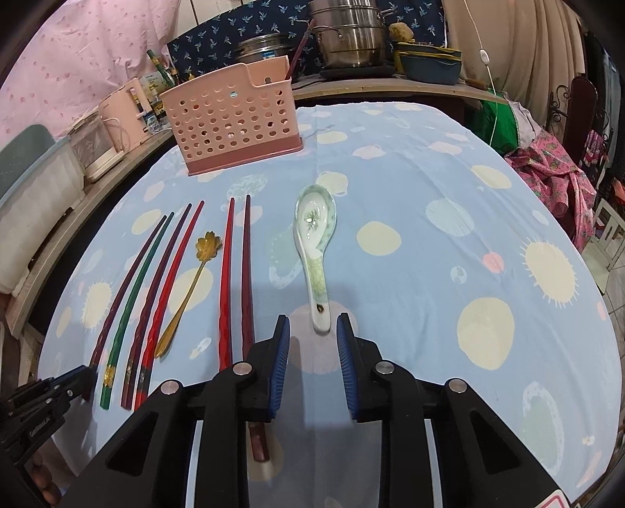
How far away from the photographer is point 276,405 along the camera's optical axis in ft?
0.233

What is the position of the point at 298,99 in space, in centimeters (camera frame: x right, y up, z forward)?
(-4.5, 46.8, 57.9)

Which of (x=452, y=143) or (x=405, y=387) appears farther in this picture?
(x=452, y=143)

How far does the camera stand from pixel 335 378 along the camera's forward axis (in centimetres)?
12.0

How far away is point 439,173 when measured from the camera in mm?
225

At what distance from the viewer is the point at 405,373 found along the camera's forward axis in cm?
7.2

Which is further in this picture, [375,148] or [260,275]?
[375,148]

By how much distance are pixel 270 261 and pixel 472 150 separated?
30.8 cm

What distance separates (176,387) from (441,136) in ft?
1.347

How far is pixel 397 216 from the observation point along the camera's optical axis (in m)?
0.191

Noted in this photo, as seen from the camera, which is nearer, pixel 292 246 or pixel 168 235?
pixel 292 246

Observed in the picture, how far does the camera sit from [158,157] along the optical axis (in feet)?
1.755

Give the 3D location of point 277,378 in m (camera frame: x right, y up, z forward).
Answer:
(-0.013, -0.042, 0.080)

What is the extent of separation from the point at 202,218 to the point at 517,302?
0.977 ft

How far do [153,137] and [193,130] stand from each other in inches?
20.29

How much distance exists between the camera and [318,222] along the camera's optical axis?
0.646ft

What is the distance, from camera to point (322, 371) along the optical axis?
0.124 m

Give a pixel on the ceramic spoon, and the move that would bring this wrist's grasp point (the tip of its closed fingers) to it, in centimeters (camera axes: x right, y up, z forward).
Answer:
[316,250], offset (0.1, 4.5, 5.2)
